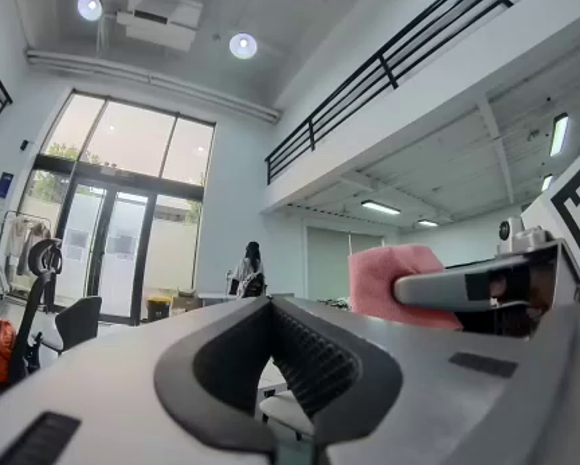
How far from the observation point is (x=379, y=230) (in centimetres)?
636.7

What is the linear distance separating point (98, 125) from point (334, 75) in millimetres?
4761

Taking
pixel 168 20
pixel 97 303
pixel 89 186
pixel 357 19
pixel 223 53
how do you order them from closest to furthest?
1. pixel 97 303
2. pixel 168 20
3. pixel 357 19
4. pixel 89 186
5. pixel 223 53

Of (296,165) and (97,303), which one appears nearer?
(97,303)

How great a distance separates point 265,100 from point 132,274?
480.9 cm

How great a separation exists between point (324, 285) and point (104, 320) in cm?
448.5

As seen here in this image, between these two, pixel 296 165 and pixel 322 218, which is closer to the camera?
pixel 296 165

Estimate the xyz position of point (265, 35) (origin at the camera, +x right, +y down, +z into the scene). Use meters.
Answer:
(-0.425, -4.035, 3.009)

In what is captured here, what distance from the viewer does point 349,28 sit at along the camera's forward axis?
8.166ft

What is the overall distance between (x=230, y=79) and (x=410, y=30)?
3966mm

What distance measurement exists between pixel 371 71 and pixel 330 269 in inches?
165.78

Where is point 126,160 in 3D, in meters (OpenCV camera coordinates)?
(-3.148, -1.299, 3.045)

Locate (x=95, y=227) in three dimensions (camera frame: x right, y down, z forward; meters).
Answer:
(-3.307, 0.050, 2.637)

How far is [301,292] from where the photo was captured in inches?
174.39

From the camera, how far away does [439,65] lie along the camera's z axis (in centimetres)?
130.3

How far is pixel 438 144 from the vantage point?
214.4 centimetres

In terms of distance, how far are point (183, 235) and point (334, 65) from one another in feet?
13.82

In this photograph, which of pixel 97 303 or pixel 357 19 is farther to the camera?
pixel 357 19

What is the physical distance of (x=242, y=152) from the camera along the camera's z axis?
4.19 metres

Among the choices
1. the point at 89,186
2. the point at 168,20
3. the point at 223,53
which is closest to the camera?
the point at 168,20

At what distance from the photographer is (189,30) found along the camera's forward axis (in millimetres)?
2327

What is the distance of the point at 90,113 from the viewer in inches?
102.24

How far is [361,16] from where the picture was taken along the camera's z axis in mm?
2243
